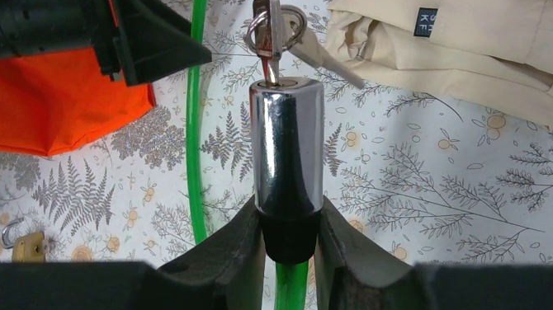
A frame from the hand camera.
Planning a pinch grasp: is the chrome cylinder seen at <287, 112> narrower than the 1 centimetre finger gap?
no
Need to know how long the chrome cylinder seen at <287, 112> is before moving on. Say it as you would aloud.
five centimetres
What's the camera's distance to the chrome cylinder seen at <287, 112>? Say it as you would aloud.
ten centimetres
How far from the camera would you say the key seen at <266, 3> is? Say it as you would aloud.
eleven centimetres
